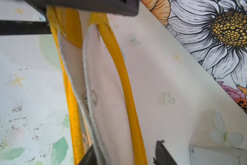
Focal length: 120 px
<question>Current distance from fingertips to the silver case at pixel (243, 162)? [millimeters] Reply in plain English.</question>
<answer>It measures 198 millimeters.</answer>
